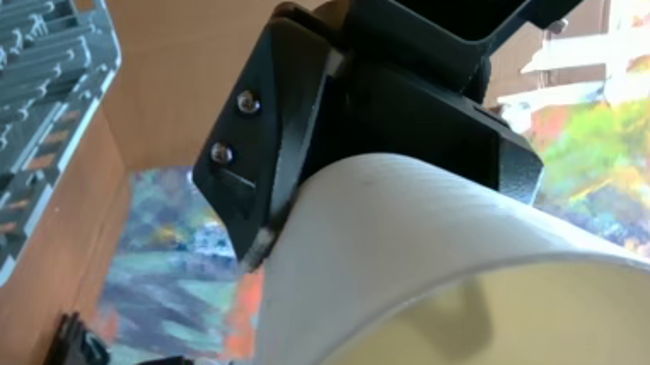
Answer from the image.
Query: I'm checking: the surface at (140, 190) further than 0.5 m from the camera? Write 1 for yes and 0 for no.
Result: 1
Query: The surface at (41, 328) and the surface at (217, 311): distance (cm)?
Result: 49.7 cm.
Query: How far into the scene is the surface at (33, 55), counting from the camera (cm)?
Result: 61.1 cm.
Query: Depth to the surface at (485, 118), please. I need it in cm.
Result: 19.7 cm.
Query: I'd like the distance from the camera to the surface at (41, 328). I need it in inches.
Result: 21.5 in.
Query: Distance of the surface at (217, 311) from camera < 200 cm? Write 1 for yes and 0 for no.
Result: 1
